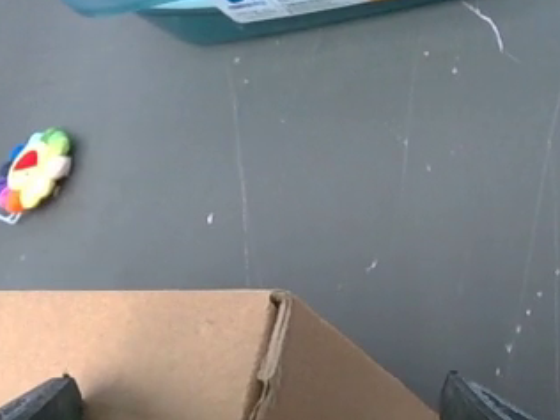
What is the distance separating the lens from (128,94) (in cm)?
49.7

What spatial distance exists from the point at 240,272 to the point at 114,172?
0.465 feet

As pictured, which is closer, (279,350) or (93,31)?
(279,350)

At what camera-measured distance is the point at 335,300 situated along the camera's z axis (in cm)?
34.0

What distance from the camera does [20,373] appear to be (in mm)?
162

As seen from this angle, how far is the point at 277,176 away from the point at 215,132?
6.3cm

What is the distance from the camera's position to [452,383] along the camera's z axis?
141mm

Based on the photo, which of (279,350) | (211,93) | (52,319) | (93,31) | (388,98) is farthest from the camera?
(93,31)

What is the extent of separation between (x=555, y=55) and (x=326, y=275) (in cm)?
14.7

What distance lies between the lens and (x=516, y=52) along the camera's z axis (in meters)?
0.341

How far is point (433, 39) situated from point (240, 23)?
11.6 cm

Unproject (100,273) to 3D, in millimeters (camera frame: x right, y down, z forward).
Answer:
(-115, 41, 441)

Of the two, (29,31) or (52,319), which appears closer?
(52,319)

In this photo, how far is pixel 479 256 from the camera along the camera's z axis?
0.309 meters

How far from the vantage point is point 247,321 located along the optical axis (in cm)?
13.5

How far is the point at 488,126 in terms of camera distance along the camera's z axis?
0.334 meters

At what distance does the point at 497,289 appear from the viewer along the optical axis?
299 millimetres

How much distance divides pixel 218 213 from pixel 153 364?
266mm

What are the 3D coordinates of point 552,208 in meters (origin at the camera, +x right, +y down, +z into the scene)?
(0.117, 0.000, 0.300)

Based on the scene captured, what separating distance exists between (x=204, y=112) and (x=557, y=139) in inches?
8.57

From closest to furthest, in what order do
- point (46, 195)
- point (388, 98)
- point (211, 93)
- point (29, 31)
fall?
point (388, 98)
point (211, 93)
point (46, 195)
point (29, 31)

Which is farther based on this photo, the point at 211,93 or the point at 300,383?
the point at 211,93

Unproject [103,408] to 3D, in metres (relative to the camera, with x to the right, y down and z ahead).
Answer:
(-0.037, 0.042, 0.143)
